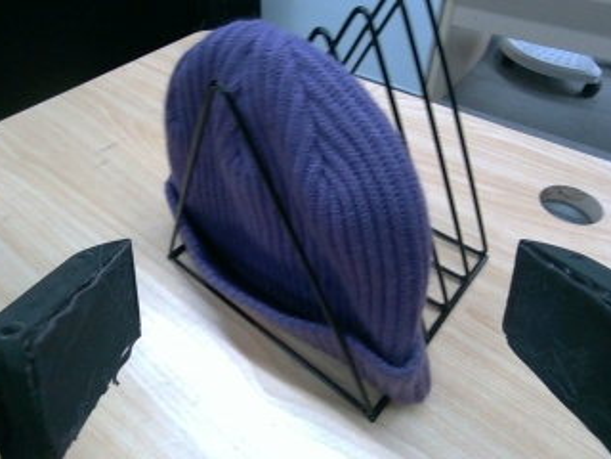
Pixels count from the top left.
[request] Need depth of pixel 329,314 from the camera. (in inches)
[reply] 8.0
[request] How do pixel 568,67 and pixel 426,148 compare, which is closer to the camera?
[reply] pixel 426,148
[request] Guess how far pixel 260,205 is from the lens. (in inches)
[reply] 8.1
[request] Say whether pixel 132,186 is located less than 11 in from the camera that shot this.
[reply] nope
